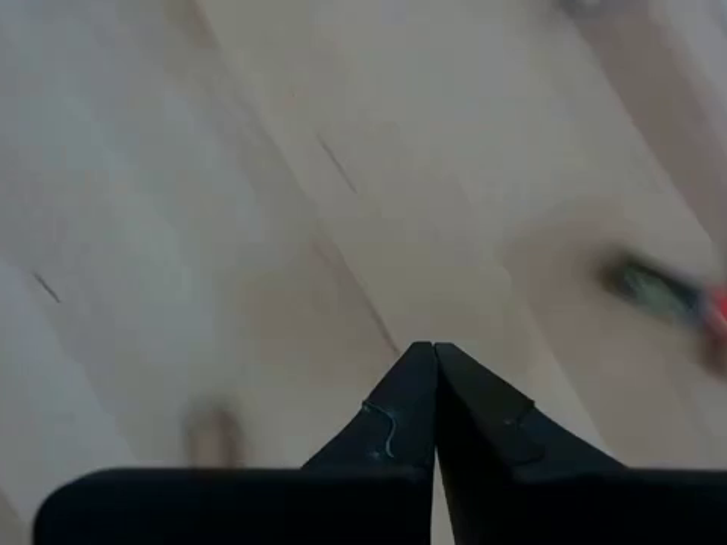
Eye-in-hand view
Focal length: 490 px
depth reading for the surface at (26, 90): 6.3 inches
depth reading for the surface at (78, 444): 6.4 inches
depth reading for the surface at (323, 364): 6.5 inches
depth reading for the surface at (165, 186): 6.4 inches
depth reading for the surface at (17, 406): 6.4 inches
